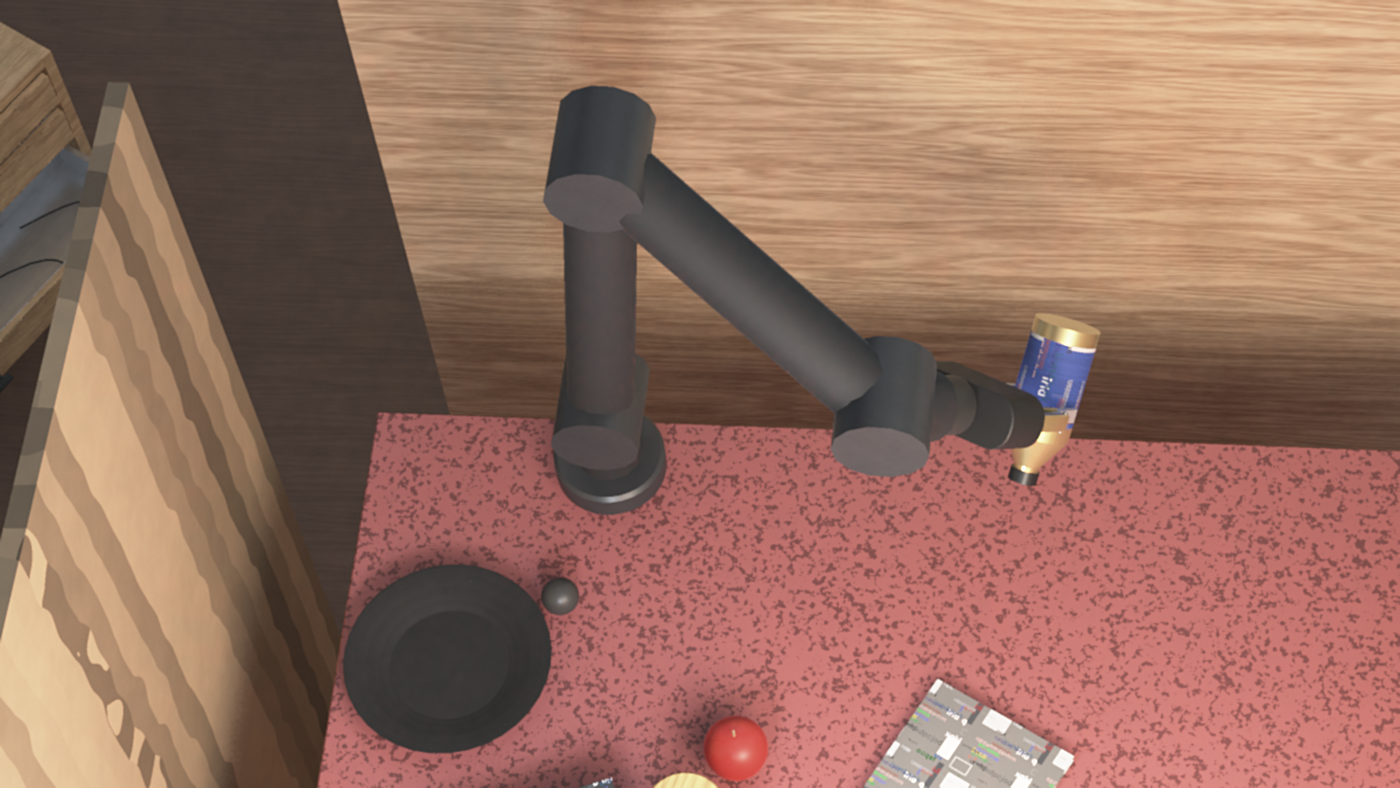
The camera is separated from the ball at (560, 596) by 3.0 m.
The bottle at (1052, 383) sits 2.8 m from the camera.
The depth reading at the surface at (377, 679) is 3.0 m.
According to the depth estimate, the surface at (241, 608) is 3.2 m from the camera.
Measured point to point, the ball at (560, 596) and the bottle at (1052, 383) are 0.6 m apart.
